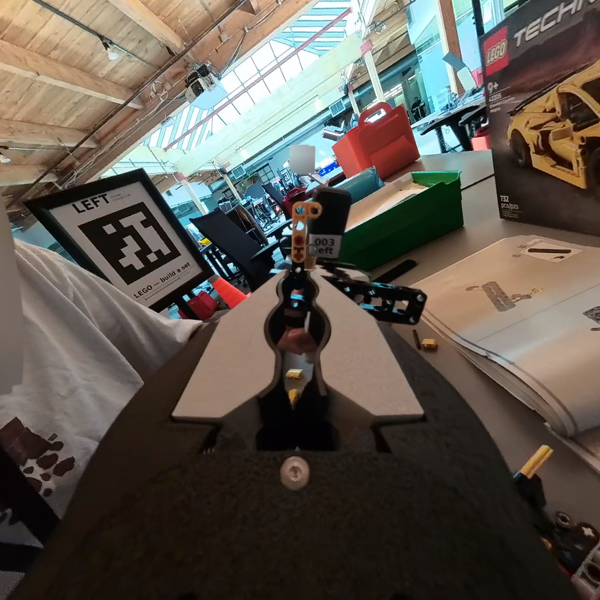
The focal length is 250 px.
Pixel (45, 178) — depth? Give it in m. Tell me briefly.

The range from the camera to pixel (45, 178) is 4.64 meters.

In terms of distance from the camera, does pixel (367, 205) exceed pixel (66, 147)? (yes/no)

no

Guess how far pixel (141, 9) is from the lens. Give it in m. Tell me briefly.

The camera is separated from pixel (141, 9) by 2.91 meters.

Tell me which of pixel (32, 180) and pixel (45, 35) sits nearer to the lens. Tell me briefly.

Out of pixel (32, 180) and pixel (45, 35), closest to the camera is pixel (45, 35).

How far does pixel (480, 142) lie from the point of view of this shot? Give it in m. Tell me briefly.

Pixel (480, 142) is at a depth of 2.64 meters.

